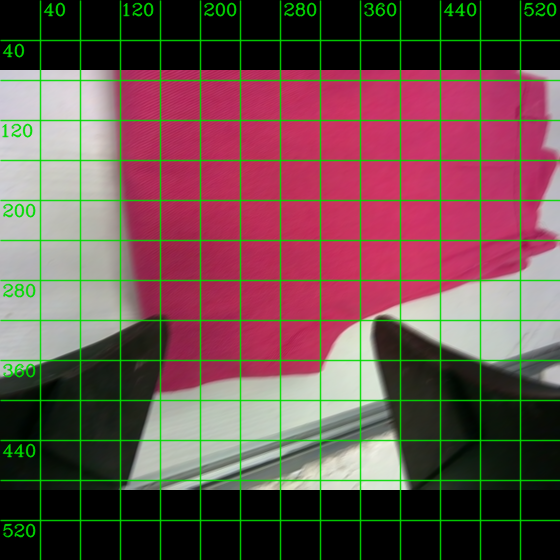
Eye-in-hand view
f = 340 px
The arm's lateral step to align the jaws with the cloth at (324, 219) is 4 cm to the right.
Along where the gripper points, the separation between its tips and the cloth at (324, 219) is 13 cm.
